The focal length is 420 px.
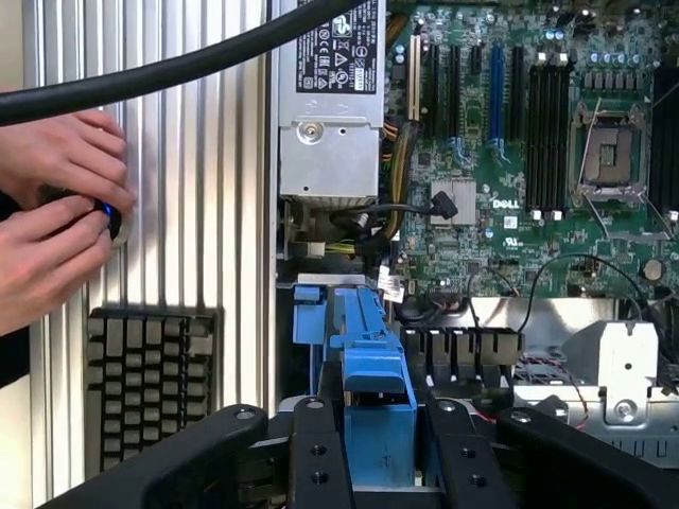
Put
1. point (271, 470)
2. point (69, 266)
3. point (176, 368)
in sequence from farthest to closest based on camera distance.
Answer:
1. point (176, 368)
2. point (69, 266)
3. point (271, 470)

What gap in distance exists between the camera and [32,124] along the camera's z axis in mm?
339

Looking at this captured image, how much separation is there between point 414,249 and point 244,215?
17.7cm

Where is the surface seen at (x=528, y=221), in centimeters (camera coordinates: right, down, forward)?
(19.1, -3.8, 41.8)

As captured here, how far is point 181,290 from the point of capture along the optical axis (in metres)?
0.44

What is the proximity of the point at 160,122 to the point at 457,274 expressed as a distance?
0.34 meters

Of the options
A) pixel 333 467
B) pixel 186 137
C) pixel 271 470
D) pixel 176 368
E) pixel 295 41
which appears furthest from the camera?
pixel 186 137

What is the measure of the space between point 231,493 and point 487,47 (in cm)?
44.1

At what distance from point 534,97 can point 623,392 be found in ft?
0.93

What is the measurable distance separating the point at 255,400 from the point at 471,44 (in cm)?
42.0

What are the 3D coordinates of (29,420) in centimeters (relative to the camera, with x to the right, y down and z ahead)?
(-33.9, 17.6, 45.1)

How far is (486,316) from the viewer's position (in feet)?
1.42

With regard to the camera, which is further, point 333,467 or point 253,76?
point 253,76

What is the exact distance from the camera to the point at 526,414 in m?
0.11

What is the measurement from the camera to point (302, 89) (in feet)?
0.85

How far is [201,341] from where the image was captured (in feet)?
1.37

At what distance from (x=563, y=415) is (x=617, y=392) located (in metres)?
0.10

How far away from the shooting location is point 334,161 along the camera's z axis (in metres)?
0.26

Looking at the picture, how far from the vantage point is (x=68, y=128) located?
357 mm

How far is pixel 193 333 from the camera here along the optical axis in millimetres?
407

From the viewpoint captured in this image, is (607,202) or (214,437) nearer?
(214,437)

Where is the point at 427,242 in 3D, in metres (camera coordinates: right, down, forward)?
(0.088, -0.017, 0.418)

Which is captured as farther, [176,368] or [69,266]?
[176,368]
